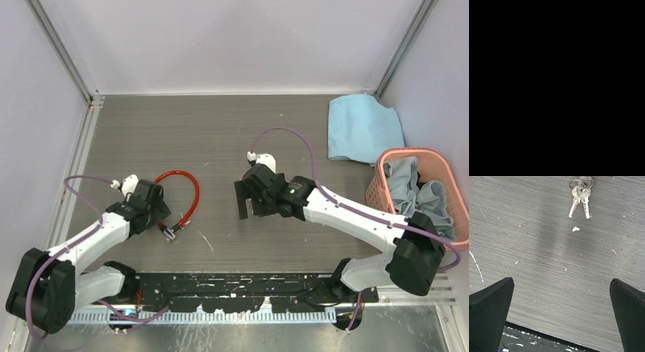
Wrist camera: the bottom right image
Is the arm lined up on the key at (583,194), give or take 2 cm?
no
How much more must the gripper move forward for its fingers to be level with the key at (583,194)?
12.9 cm or so.
